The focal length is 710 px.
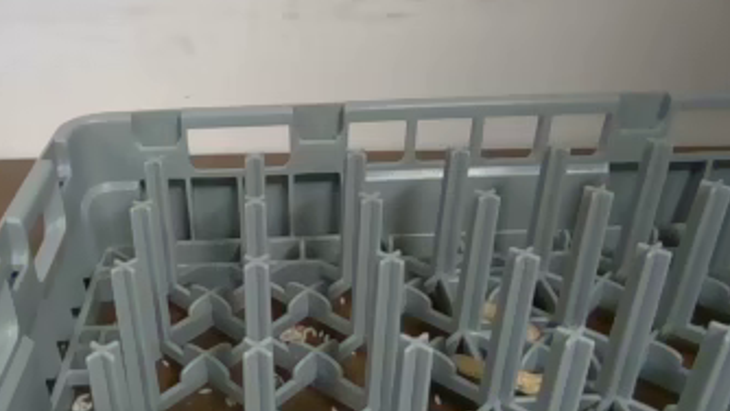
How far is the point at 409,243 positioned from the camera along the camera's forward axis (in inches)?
18.00

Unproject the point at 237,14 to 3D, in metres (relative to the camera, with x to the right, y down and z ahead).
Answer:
(-0.104, -0.153, 0.571)

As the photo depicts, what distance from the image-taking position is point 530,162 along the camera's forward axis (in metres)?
0.456

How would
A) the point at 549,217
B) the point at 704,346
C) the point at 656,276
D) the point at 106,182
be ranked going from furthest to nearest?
1. the point at 549,217
2. the point at 106,182
3. the point at 656,276
4. the point at 704,346

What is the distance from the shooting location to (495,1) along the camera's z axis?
593 mm

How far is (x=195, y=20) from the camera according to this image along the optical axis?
1.865 feet

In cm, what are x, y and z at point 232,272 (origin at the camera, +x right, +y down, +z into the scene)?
(-7.9, 4.0, 41.7)

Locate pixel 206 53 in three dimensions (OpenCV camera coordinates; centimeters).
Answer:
(-13.2, -12.5, 58.1)

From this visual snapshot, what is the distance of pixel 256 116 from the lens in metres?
0.416

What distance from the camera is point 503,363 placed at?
1.044 feet

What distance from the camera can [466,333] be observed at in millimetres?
370

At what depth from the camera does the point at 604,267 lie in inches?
17.53

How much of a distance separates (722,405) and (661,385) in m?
0.080

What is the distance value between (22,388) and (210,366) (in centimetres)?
9.0

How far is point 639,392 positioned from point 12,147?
52.3cm

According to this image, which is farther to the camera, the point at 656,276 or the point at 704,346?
the point at 656,276

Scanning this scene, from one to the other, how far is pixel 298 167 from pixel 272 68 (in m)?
0.188

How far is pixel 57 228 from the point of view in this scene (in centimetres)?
34.7

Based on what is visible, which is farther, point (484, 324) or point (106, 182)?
point (106, 182)

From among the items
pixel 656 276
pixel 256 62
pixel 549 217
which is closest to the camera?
pixel 656 276

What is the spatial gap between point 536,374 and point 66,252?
0.807 feet

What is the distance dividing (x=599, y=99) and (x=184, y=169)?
247mm

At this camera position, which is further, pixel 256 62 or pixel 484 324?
pixel 256 62
